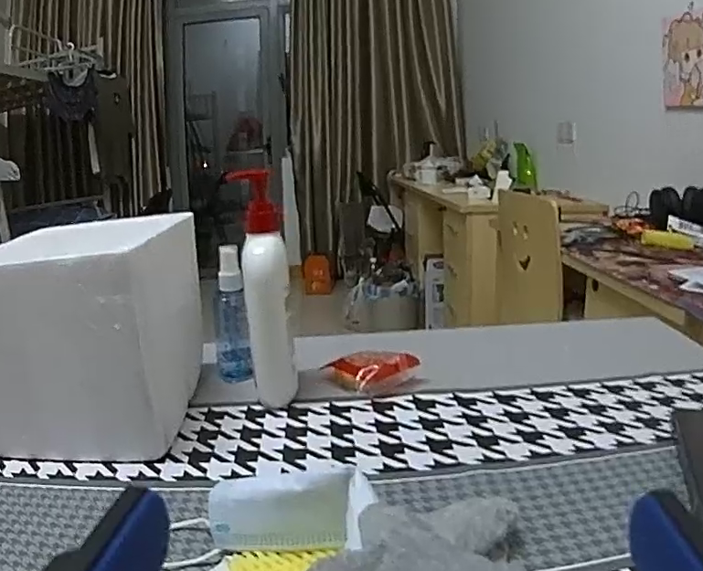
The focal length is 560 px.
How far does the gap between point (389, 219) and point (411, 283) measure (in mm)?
696

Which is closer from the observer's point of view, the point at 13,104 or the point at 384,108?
the point at 13,104

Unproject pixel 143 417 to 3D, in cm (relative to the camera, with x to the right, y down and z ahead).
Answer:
(-15.2, 9.2, 37.8)

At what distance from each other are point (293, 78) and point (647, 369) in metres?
3.62

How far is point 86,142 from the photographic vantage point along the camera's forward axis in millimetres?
3628

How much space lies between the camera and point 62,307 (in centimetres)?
35.4

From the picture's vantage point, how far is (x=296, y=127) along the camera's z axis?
377.7 cm

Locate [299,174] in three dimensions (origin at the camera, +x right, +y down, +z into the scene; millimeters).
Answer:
(-366, -775, 3842)

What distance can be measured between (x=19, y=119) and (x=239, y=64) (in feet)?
5.67

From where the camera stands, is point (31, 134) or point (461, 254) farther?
point (31, 134)

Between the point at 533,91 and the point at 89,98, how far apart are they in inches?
93.45

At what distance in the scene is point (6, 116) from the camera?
3.52m

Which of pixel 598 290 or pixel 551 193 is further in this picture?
pixel 551 193

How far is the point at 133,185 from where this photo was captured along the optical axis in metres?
3.75

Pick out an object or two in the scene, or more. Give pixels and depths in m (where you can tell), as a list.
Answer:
- small spray bottle (230, 318)
- white foam box (82, 336): 0.360 m
- blue face mask (283, 510): 0.274 m
- red snack packet (375, 370): 0.486 m

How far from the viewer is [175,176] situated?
3.91m

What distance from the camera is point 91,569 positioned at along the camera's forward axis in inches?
3.05

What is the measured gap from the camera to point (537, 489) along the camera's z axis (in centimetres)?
33.4
